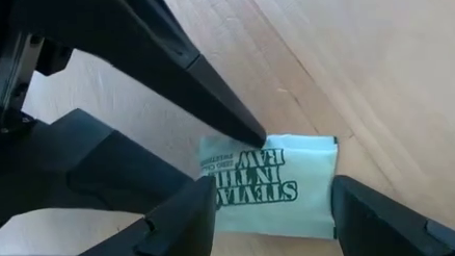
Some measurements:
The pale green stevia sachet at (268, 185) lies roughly 0.5 centimetres from the fingertips.
